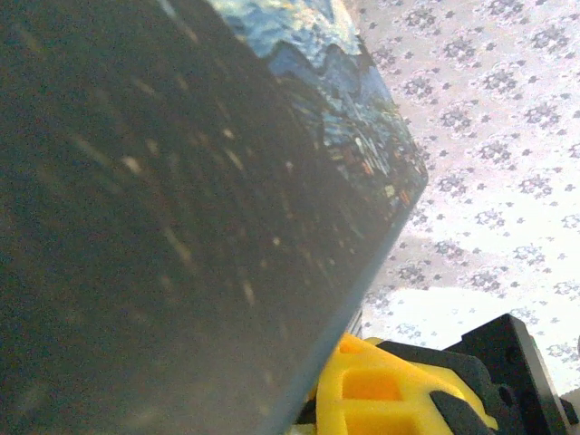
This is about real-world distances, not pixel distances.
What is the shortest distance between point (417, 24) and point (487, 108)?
0.192 meters

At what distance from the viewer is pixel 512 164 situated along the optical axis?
0.601 metres

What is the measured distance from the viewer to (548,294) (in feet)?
2.012

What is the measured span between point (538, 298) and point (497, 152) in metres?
0.267

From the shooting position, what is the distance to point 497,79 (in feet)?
1.932

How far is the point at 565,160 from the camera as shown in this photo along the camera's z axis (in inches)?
22.56

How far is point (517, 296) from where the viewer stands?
2.071 feet

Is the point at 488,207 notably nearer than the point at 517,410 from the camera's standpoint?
No

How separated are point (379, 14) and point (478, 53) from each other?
186mm

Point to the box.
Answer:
(344, 109)

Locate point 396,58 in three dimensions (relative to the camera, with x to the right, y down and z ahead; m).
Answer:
(0.185, -0.289, 0.640)

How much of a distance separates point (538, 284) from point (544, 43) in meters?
0.398

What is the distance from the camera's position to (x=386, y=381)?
0.226ft

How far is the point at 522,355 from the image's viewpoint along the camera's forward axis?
12.4 centimetres

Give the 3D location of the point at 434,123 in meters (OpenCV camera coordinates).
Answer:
(0.251, -0.169, 0.635)

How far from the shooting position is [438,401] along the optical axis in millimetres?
60

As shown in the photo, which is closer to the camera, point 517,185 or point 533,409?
point 533,409

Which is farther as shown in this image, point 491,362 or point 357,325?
point 357,325
